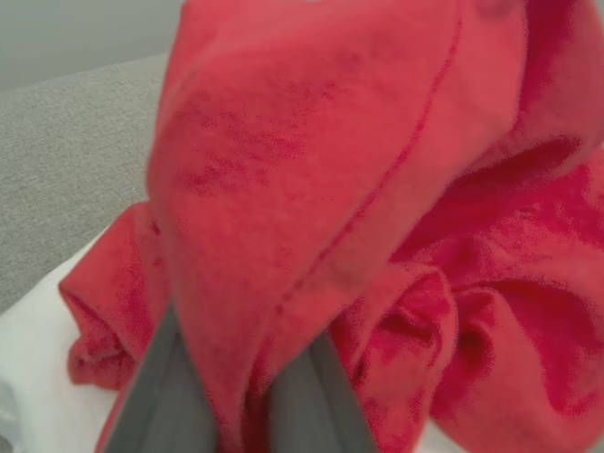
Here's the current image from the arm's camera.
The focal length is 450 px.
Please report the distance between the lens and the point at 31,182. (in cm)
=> 20.5 centimetres
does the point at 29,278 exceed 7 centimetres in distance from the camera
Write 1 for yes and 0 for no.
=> 1
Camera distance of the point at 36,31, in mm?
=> 480 millimetres
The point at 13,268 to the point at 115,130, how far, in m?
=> 0.101 metres
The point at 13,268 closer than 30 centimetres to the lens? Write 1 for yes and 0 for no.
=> 1
